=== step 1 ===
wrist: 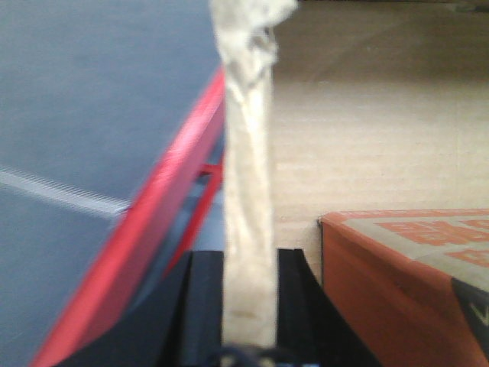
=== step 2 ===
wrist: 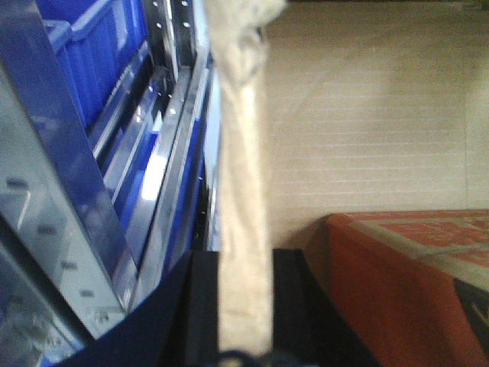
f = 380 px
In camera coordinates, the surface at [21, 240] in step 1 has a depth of 47.7cm.
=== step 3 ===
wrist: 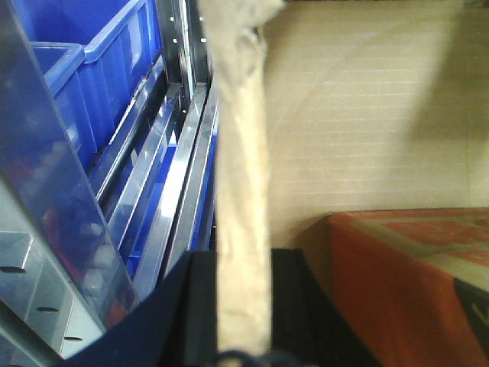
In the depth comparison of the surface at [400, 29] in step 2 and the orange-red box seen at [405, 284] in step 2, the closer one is the orange-red box seen at [405, 284] in step 2.
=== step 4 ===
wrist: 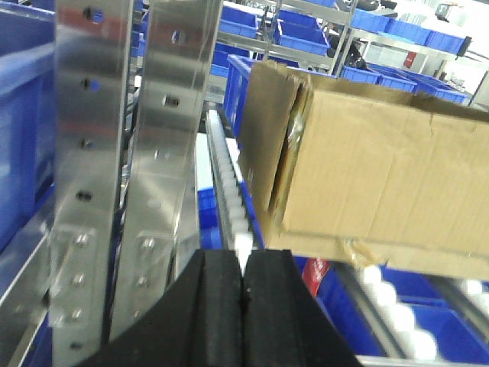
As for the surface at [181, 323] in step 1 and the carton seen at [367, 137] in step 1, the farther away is the carton seen at [367, 137] in step 1.
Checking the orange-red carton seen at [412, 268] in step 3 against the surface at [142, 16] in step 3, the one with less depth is the orange-red carton seen at [412, 268] in step 3.
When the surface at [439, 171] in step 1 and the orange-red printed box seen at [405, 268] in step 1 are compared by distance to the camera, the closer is the orange-red printed box seen at [405, 268] in step 1.
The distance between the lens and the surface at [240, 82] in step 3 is 7.1cm.
